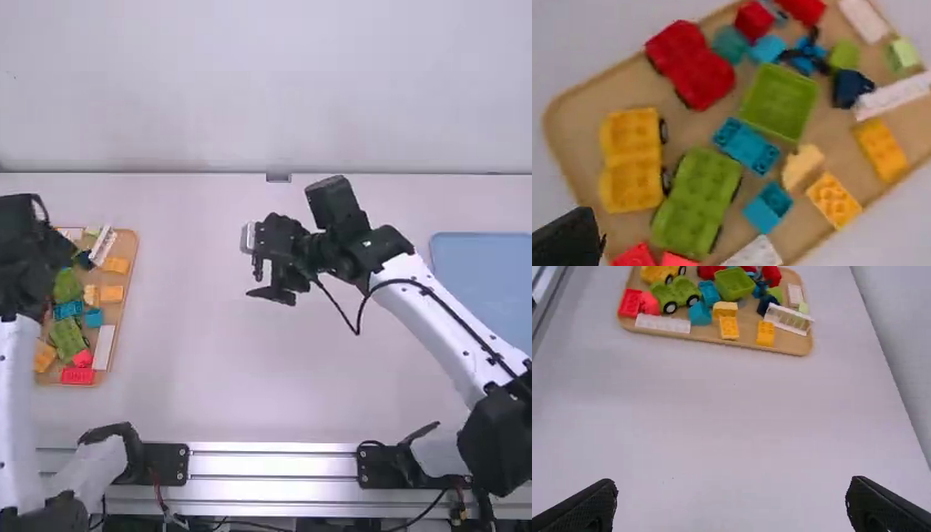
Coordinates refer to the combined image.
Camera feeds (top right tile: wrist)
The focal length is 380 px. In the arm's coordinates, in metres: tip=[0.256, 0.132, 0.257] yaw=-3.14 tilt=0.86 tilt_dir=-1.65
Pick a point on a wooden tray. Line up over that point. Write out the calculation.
Wooden tray: at (573, 96)
Where the gripper would land: (754, 240)
Gap right in the image ≈ -0.191 m
Gap up in the image ≈ 0.138 m
Image right, in the arm's axes = (cos(yaw), sin(yaw)) = (cos(-3.14), sin(-3.14)) = (-1.000, -0.002)
Image up, in the arm's axes = (-sin(yaw), cos(yaw)) = (0.002, -1.000)
Move = gap right × image right + gap up × image up = -0.191 × (-1.000, -0.002) + 0.138 × (0.002, -1.000) = (0.191, -0.138) m
New position = tip + move = (0.256, 0.132) + (0.191, -0.138) = (0.447, -0.006) m
Distance to move = √(0.191² + (-0.138)²) = 0.236 m
Lined up before moving (within 0.02 m)? 0.236 ≥ 0.02, so no
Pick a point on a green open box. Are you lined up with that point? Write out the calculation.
Green open box: at (779, 101)
Where the gripper would land: (754, 240)
Gap right in the image ≈ 0.022 m
Gap up in the image ≈ 0.131 m
Image right, in the arm's axes = (cos(yaw), sin(yaw)) = (cos(-3.14), sin(-3.14)) = (-1.000, -0.002)
Image up, in the arm's axes = (-sin(yaw), cos(yaw)) = (0.002, -1.000)
Move = gap right × image right + gap up × image up = 0.022 × (-1.000, -0.002) + 0.131 × (0.002, -1.000) = (-0.022, -0.131) m
New position = tip + move = (0.256, 0.132) + (-0.022, -0.131) = (0.234, 0.001) m
Distance to move = √((-0.022)² + (-0.131)²) = 0.133 m
Lined up (within 0.02 m)? 0.133 ≥ 0.02, so no
